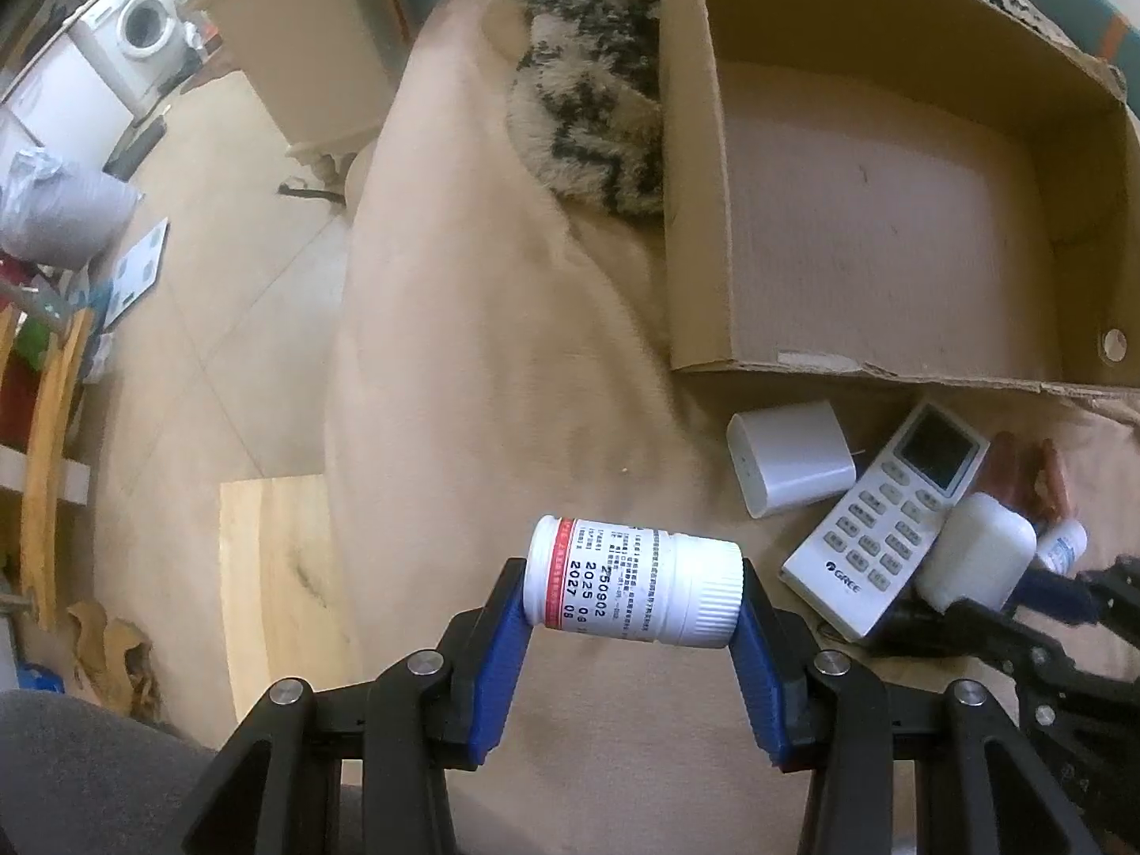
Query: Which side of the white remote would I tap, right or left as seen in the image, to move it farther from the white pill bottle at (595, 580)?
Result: left
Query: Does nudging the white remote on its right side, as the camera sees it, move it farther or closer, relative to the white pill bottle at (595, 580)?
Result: closer
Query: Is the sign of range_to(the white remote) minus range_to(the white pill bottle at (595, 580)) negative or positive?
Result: positive
